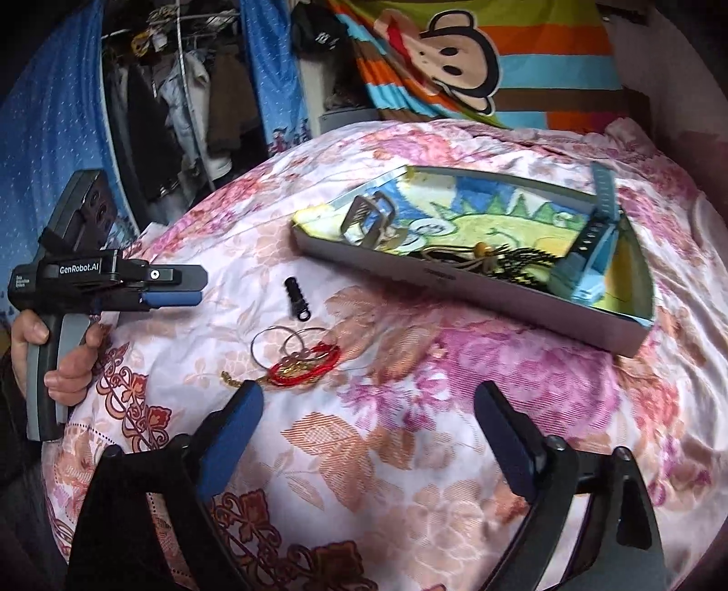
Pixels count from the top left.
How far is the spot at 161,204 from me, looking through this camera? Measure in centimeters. 80.0 cm
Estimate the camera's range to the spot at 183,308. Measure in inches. 9.4 in
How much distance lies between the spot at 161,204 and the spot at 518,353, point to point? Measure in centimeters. 115.9 cm
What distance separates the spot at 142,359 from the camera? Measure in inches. 6.7 in
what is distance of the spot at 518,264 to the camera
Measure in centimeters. 21.2 cm
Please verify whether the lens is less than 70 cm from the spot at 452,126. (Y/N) N
